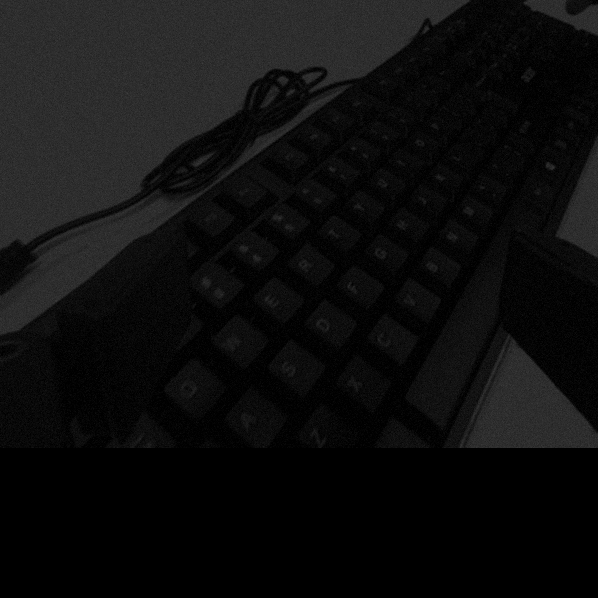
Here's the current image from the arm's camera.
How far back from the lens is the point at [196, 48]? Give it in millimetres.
approx. 275 mm

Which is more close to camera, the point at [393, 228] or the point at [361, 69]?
the point at [393, 228]

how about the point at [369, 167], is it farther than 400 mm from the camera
no

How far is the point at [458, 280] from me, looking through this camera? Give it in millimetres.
approx. 158 mm

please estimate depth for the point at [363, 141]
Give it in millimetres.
approx. 199 mm

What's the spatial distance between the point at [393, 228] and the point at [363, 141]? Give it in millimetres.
approx. 54 mm

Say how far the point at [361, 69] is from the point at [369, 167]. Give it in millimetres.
approx. 118 mm

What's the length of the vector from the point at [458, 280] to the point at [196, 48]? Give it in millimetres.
approx. 226 mm

